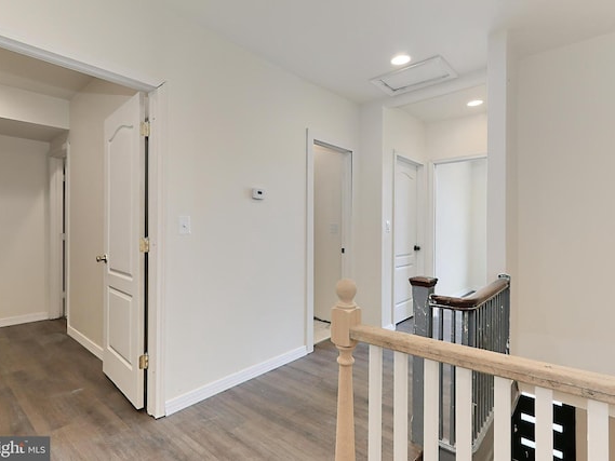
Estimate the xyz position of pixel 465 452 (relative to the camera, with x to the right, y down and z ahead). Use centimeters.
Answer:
(46, 65, 98)

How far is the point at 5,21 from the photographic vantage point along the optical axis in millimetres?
1597

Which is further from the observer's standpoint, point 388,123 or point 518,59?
point 388,123

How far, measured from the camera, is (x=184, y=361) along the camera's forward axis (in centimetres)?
227

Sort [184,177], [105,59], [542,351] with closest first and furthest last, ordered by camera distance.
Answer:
[105,59] < [184,177] < [542,351]

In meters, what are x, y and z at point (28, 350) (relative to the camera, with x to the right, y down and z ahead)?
(-2.60, 1.12, 3.32)

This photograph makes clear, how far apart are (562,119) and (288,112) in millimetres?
2176

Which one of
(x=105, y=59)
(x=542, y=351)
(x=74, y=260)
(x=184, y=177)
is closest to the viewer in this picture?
(x=105, y=59)

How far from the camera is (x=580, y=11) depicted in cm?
209

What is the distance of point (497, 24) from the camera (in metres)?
2.25

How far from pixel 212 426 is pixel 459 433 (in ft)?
5.19

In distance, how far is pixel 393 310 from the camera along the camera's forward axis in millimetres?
3765

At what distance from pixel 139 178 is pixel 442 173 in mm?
3969

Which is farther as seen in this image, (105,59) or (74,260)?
(74,260)

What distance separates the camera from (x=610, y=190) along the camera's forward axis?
7.82ft

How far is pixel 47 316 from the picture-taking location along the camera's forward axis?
14.4ft

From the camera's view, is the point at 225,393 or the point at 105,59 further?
the point at 225,393

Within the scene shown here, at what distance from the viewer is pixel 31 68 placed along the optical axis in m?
2.97

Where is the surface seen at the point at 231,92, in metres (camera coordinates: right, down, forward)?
(-0.55, -1.02, 2.54)

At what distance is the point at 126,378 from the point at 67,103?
299 centimetres

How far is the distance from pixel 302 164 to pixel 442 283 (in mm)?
3028

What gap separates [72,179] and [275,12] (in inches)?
109

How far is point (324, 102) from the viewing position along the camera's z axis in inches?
131
